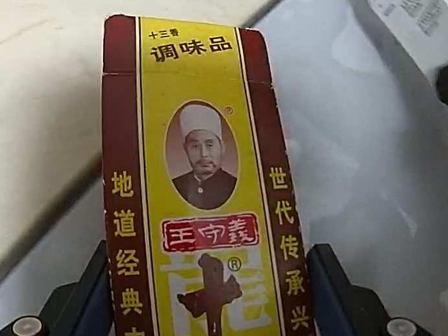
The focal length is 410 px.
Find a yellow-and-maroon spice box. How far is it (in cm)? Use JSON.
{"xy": [205, 248], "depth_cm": 10.2}
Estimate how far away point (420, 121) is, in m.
0.18
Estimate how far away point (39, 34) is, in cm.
16.4
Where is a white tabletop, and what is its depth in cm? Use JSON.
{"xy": [391, 201], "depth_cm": 16.1}
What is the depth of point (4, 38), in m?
0.16
